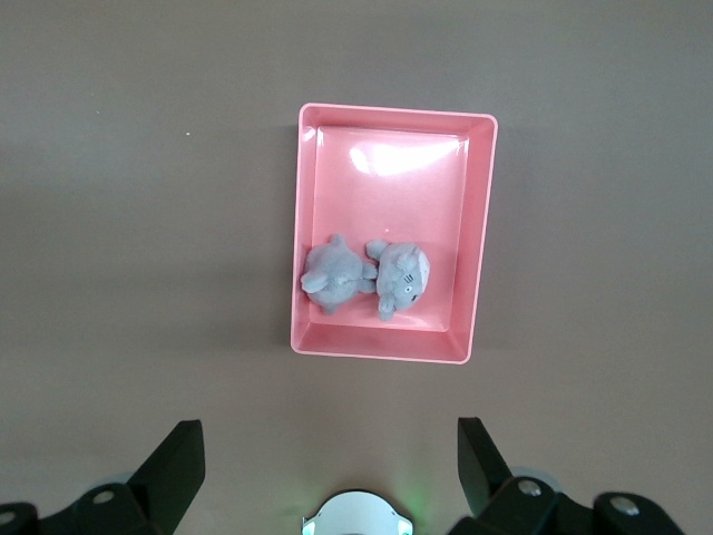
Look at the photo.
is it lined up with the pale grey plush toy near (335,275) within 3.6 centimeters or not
yes
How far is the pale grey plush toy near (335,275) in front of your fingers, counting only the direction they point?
0.426 meters
